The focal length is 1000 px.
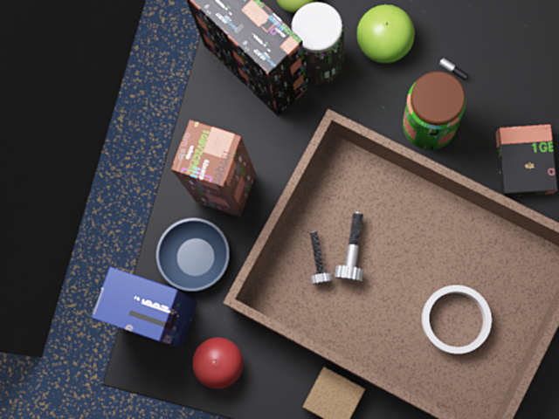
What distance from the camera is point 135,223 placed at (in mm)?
2155

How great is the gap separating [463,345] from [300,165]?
1.088 ft

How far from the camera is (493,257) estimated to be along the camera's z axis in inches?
54.68

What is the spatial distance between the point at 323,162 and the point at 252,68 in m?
0.195

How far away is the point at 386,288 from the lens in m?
1.390

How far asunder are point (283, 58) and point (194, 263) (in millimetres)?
333

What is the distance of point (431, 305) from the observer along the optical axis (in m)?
1.358

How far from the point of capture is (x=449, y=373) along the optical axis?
136.4 cm

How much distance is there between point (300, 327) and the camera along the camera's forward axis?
1.388 m

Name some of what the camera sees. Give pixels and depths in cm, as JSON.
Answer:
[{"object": "bolt", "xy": [352, 253], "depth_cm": 137.6}, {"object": "jar", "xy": [320, 41], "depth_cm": 131.2}]

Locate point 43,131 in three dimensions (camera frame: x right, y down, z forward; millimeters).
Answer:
(-427, -141, 1809)

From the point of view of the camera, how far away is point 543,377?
1.357 metres

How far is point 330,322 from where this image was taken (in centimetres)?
138.7

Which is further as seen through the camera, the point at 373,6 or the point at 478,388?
the point at 373,6

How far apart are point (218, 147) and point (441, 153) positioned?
14.22 inches

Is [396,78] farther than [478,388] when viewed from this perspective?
Yes

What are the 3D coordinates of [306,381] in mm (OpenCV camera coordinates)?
(37, 236, 1377)
